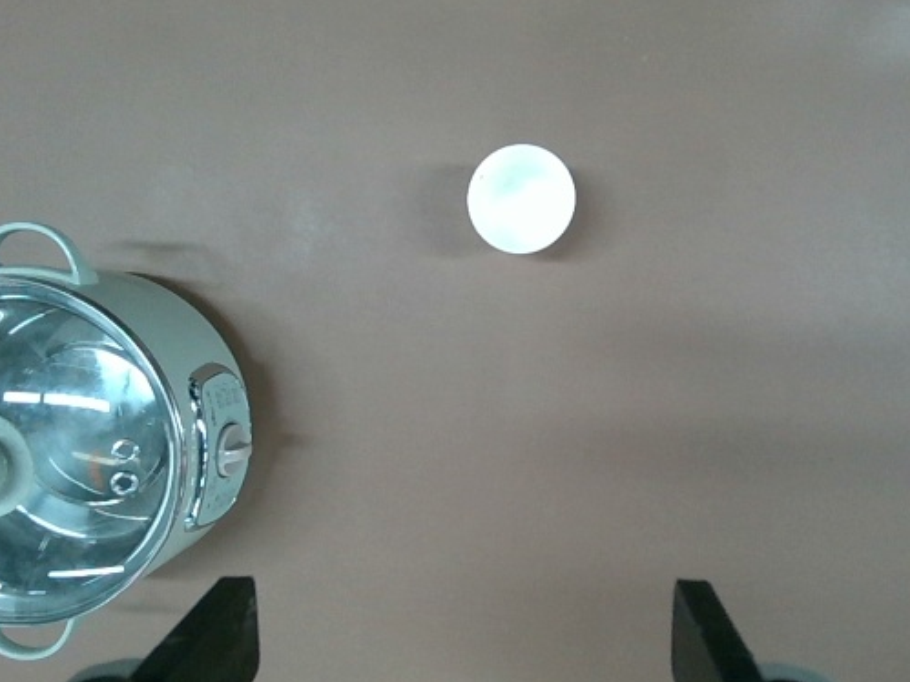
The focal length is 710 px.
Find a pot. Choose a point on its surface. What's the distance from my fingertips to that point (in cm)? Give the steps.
Where the fingertips would meet: at (464, 618), depth ≈ 16.4 cm
Pot: at (88, 423), depth ≈ 54.5 cm
Ahead = object depth - fingertip depth = 54.5 - 16.4 = 38.1 cm
Right of the fingertips ≈ -31.6 cm
Down from the fingertips ≈ -0.5 cm
Distance = √(ahead² + right² + down²) = √(38.1² + (-31.6)² + (-0.5)²) = 49.5 cm
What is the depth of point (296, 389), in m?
0.60
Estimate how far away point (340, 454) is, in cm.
60.9
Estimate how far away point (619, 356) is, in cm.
59.9
